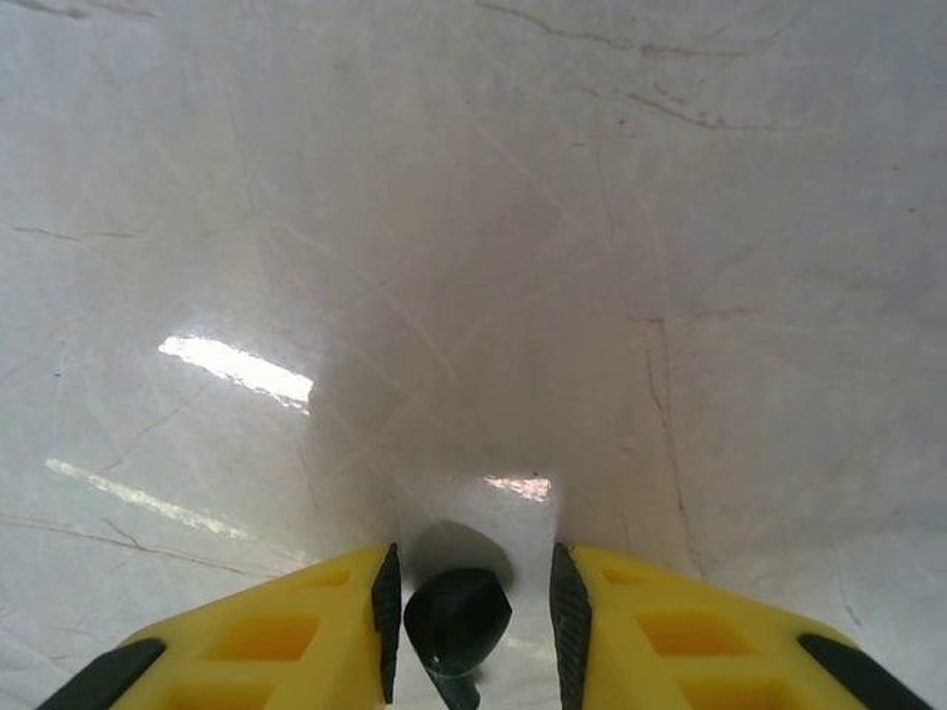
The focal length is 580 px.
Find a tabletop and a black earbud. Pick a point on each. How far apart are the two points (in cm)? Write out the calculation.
Tabletop: pixel (444, 224), depth ~ 7.1 cm
Black earbud: pixel (455, 621), depth ~ 8.6 cm
Difference in the image plane ~ 5.6 cm
Depth difference = 8.6 - 7.1 = 1.5 cm
Distance = sqrt(difference in the image plane**2 + depth difference**2) = sqrt(5.6**2 + 1.5**2) = 5.8 cm
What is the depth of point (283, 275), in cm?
7.6
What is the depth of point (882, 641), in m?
0.091
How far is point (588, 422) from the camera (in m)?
0.081
